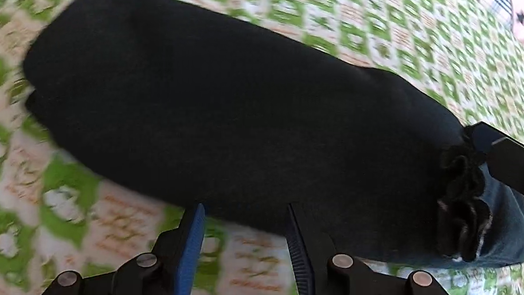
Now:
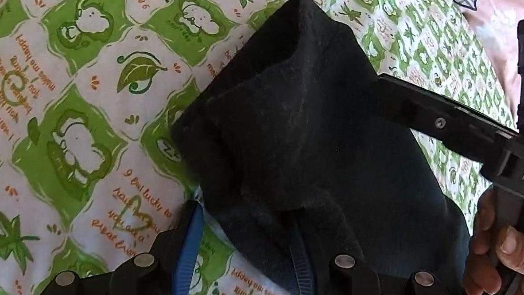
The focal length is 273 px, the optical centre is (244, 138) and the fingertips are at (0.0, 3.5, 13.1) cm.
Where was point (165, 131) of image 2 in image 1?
[34, 116]
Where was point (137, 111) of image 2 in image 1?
[15, 112]
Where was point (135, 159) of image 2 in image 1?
[19, 139]
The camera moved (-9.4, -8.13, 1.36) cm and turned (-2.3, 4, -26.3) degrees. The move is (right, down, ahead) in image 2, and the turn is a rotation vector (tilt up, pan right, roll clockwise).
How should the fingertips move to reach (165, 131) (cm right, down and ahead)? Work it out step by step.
Match in image 1: (34, 116)
Lens distortion: too large to triangulate
Estimated depth: about 12.1 cm
Right of the camera = (x - centre x) * depth / focal length = (165 - 244) * 12.1 / 273 = -3.5 cm
Down from the camera = (y - centre y) * depth / focal length = (131 - 138) * 12.1 / 273 = -0.3 cm
From the fingertips = (right, down, depth) - fingertips = (-3.5, -0.3, 12.1) - (0.0, 3.5, 13.1) = (-3.5, -3.8, -1.0) cm
Between the fingers? no
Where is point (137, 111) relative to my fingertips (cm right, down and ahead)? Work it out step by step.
Match in image 1: (15, 112)
Lens distortion: too large to triangulate
Estimated depth: about 11.5 cm
Right of the camera: about -4.8 cm
Down from the camera: about -1.2 cm
From the fingertips = (right, down, depth) - fingertips = (-4.8, -1.2, 11.5) - (0.0, 3.5, 13.1) = (-4.8, -4.7, -1.6) cm
Between the fingers? no
